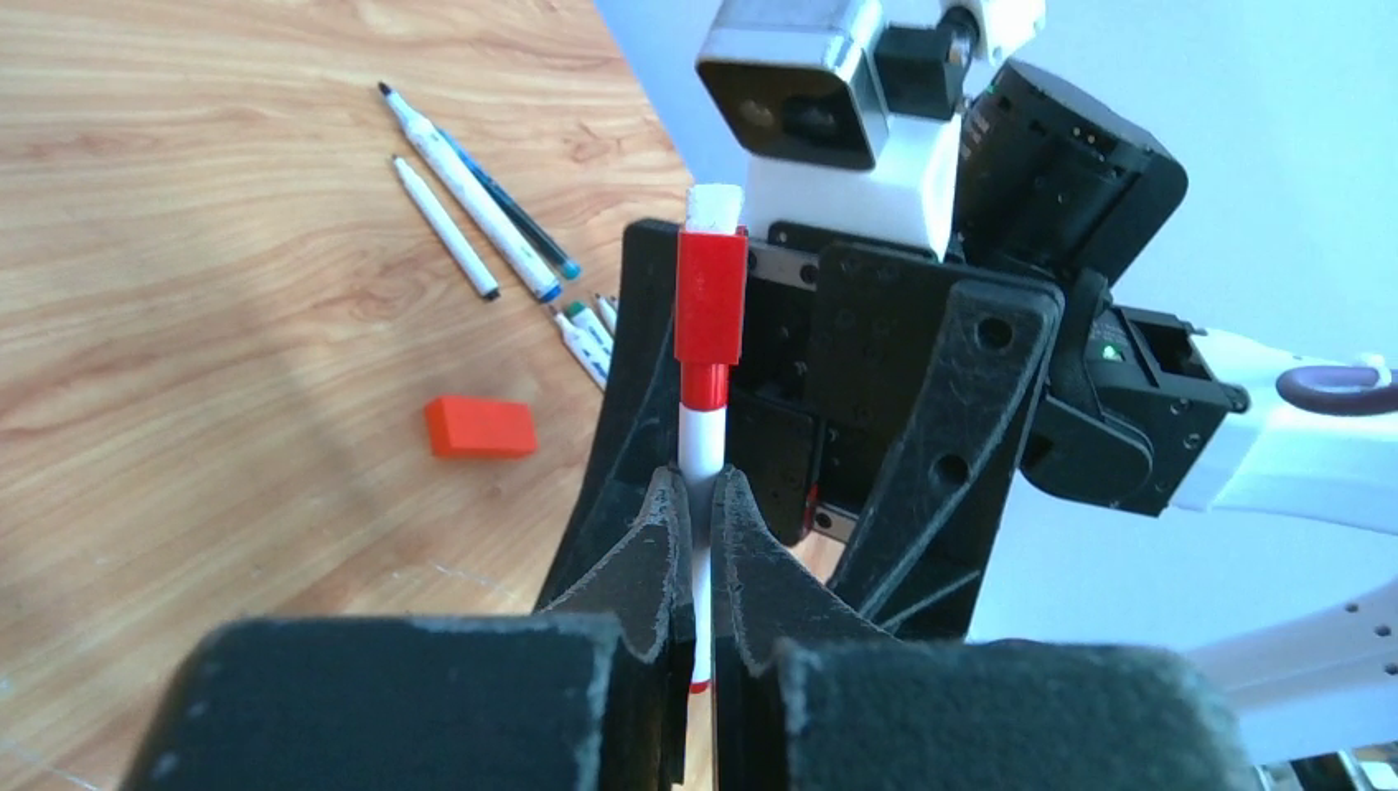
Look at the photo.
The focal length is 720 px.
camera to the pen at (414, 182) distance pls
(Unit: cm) 35.5 cm, roughly.
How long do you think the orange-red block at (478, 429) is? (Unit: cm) It measures roughly 5.0 cm.
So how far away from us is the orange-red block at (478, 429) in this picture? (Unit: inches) 12.5 in or so.
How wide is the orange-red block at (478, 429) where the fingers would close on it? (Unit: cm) 2.7 cm
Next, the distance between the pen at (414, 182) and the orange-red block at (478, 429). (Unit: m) About 0.136 m, straight-line.
